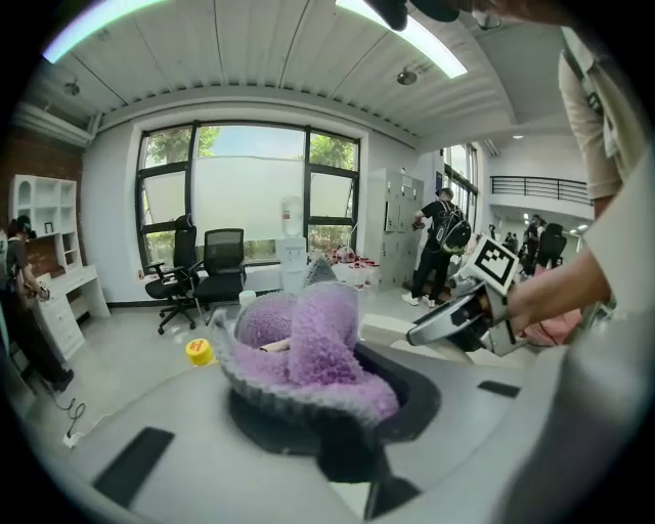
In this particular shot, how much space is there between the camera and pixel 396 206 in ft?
7.044

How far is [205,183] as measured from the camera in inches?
67.68

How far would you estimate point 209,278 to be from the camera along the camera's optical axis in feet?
5.010

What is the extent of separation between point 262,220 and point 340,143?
190.2cm

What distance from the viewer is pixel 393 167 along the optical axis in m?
2.494

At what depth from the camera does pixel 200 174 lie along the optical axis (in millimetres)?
1648

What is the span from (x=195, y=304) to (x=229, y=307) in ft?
1.537

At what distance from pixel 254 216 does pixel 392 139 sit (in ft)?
9.342

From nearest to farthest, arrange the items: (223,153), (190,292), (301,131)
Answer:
(190,292) < (223,153) < (301,131)

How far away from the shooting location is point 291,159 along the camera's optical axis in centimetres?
212.0

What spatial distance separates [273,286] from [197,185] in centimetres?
188.2

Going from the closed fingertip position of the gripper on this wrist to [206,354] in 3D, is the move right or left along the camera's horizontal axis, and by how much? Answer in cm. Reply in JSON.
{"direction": "left", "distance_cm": 15.5}

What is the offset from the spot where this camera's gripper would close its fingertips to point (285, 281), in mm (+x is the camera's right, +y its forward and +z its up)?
(-592, 1814, -177)

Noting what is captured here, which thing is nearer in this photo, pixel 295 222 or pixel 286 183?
pixel 295 222

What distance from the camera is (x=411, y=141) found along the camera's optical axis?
242.0 cm

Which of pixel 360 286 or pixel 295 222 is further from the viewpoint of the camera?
pixel 360 286

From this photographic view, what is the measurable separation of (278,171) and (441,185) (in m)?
3.781

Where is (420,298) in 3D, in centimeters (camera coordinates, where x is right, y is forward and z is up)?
(139.8, 219.5, -53.8)

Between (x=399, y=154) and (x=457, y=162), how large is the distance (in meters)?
3.543

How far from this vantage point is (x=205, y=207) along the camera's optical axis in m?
1.808

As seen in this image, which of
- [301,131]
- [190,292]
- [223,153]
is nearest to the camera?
[190,292]

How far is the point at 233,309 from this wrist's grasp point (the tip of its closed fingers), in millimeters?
2121

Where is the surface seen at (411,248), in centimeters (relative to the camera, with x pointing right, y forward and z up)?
(141.0, 249.9, 27.6)

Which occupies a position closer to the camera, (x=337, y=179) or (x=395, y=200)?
(x=395, y=200)

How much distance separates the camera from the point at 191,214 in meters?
1.724

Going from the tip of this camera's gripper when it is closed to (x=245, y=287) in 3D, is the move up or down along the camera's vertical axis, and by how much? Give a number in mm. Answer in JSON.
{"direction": "down", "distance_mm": 268}

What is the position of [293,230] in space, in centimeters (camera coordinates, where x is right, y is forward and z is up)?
(-46.8, 187.4, 41.6)
